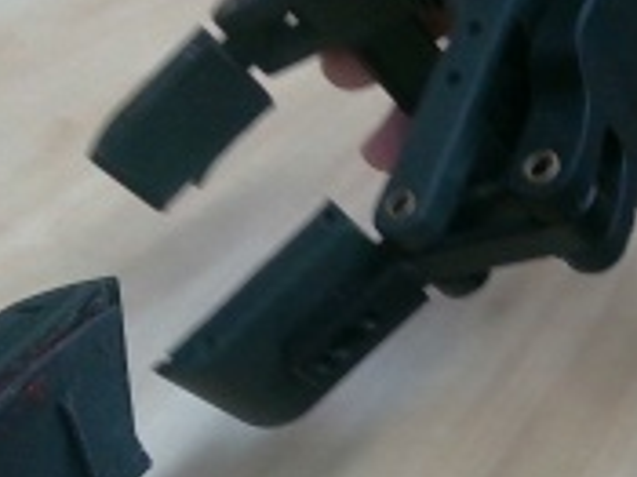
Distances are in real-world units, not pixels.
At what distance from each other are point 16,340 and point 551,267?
0.749 feet

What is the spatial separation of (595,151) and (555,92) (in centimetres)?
1.1

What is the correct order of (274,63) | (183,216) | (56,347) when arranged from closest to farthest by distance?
(56,347) → (274,63) → (183,216)

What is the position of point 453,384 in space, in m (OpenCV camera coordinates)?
(0.043, 0.046, 0.244)

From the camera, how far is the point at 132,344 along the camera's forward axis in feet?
0.832

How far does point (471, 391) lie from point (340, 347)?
0.417 feet

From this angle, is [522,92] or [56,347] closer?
[56,347]

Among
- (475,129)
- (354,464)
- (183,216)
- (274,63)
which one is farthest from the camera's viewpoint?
(183,216)

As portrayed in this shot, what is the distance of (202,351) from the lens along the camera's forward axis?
0.123 metres

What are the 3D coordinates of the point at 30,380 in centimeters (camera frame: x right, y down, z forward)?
(-2.8, 1.4, 7.9)

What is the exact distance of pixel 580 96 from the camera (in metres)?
0.107

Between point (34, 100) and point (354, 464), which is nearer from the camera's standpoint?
point (354, 464)

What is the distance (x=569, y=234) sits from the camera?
10.5cm

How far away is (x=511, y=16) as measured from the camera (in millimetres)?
128

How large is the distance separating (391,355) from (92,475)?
172 mm

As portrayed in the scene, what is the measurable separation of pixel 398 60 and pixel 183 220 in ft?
0.411

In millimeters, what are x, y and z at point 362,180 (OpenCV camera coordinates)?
(18, -22, 310)

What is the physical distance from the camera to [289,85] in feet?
1.154

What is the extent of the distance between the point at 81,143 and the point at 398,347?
0.500ft

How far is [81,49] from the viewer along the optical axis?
1.199 ft

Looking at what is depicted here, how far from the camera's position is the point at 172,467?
8.77 inches

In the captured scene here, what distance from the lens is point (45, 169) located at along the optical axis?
1.014 feet

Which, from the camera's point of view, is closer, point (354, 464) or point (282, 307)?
point (282, 307)
